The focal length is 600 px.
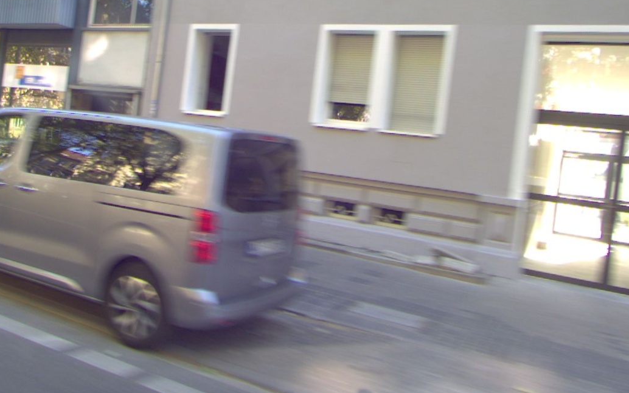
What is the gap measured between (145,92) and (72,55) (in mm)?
2701

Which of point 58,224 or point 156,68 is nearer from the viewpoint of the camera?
point 58,224

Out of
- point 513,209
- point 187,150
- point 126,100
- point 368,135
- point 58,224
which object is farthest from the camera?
point 126,100

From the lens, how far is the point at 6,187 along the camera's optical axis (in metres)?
5.60

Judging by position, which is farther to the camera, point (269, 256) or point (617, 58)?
point (617, 58)

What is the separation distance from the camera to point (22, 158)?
5498mm

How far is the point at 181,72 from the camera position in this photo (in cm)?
1233

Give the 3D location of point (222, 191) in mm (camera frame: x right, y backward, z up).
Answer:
(-716, -4654, 34)

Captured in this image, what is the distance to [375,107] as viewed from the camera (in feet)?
35.2

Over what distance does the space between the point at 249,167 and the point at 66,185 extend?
1.71 m

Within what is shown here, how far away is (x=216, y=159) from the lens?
4.70 meters

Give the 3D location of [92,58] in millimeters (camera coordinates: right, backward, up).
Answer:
(-5318, -13690, 3187)

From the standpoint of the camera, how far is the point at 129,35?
43.4 ft

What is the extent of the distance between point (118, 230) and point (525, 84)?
718 cm

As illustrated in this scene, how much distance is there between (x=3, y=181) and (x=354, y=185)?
656 centimetres

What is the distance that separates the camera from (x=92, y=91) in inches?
525

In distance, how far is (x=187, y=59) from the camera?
12275 millimetres

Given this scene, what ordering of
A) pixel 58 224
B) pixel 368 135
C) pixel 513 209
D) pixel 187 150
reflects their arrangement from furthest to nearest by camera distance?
pixel 368 135 → pixel 513 209 → pixel 58 224 → pixel 187 150

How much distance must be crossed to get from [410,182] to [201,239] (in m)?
6.35

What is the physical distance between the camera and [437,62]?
35.0ft

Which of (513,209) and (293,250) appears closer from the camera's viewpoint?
(293,250)

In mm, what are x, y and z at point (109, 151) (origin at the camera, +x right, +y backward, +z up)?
(-1807, -5121, 378)

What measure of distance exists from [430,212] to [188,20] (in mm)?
6226
